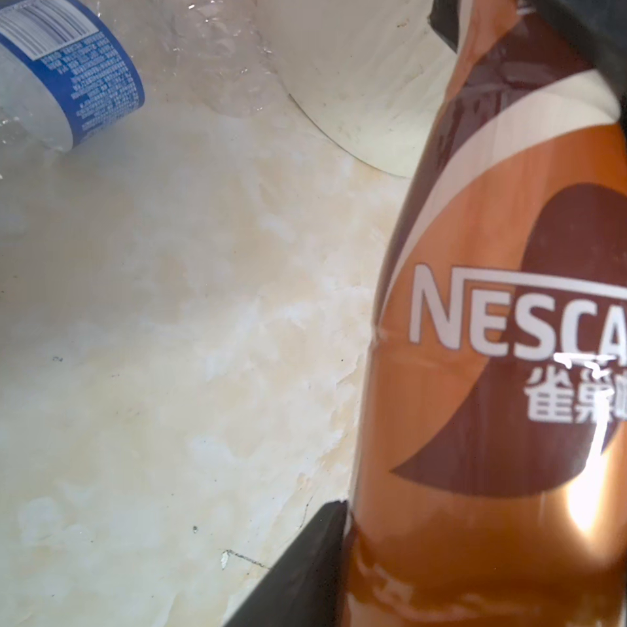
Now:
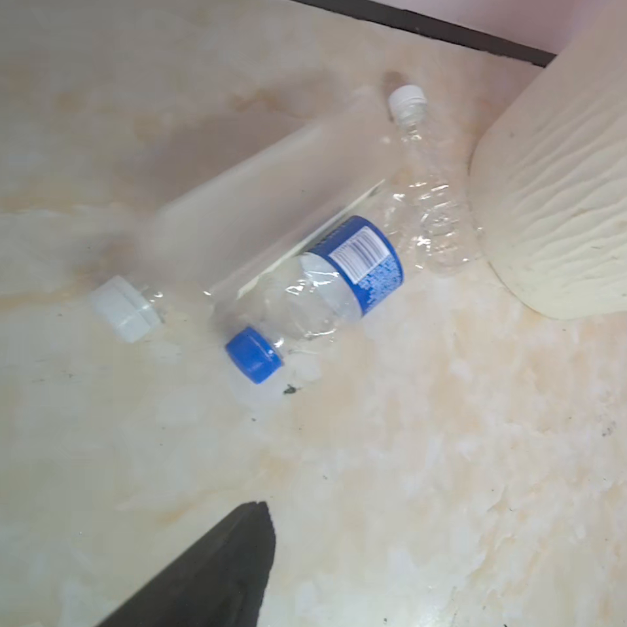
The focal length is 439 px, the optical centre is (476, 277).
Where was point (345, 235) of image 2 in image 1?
[14, 0]
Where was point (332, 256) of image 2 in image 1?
out of view
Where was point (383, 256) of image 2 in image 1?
[87, 32]
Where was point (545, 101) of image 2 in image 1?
out of view
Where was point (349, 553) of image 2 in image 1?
[119, 452]
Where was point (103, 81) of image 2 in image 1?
out of view
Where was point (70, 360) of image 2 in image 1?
out of view
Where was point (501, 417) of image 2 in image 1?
[342, 280]
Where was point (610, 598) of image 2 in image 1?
hidden
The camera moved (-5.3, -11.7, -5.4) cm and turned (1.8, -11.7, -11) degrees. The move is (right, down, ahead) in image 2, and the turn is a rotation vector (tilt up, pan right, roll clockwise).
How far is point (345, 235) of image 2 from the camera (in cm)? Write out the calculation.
Same point in image 1: (14, 0)
Lens distortion: small, but non-square pixels can throw off triangulation
Depth ~ 29.0 cm
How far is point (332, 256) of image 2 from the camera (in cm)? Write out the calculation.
Same point in image 1: out of view, so can't triangulate
Depth ~ 28.0 cm
